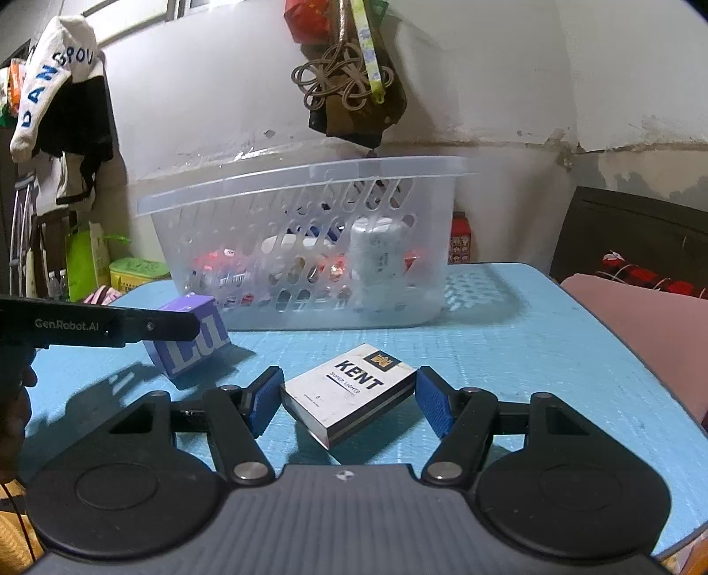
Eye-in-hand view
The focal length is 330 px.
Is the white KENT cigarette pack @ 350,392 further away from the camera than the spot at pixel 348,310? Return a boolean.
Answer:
False
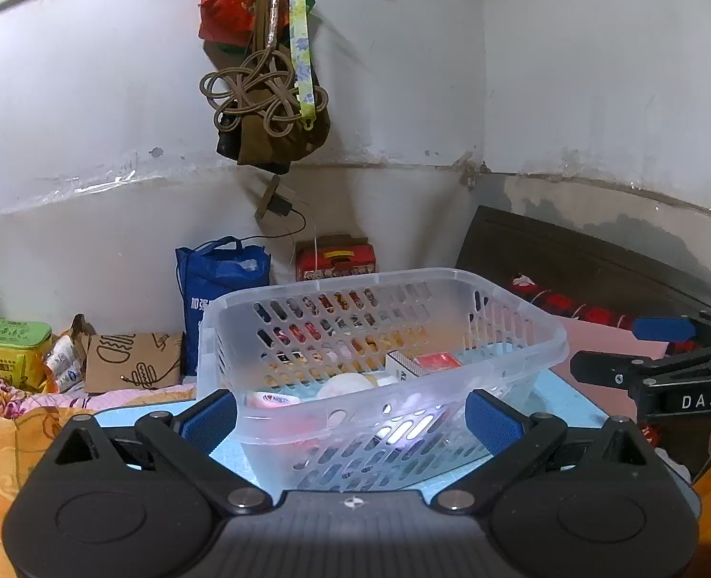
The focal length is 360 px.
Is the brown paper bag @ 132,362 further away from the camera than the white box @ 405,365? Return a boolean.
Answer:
True
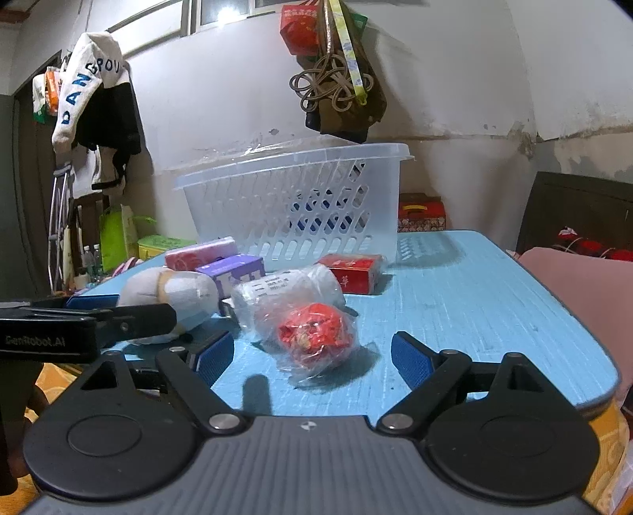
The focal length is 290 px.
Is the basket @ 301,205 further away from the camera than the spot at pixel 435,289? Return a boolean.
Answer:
True
